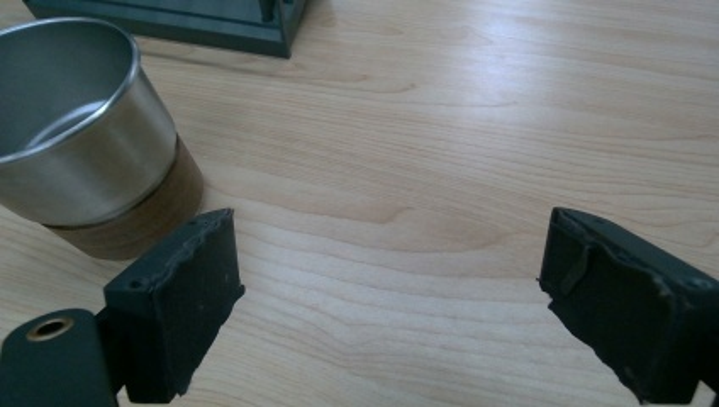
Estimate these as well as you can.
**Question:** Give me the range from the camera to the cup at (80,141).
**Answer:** around 4.6 inches

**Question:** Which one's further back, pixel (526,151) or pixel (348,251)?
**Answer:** pixel (526,151)

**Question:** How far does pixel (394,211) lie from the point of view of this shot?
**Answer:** around 7.6 inches

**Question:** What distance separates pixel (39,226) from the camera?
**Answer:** around 7.6 inches

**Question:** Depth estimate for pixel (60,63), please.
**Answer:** around 6.3 inches

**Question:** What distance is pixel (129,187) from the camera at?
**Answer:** around 5.6 inches

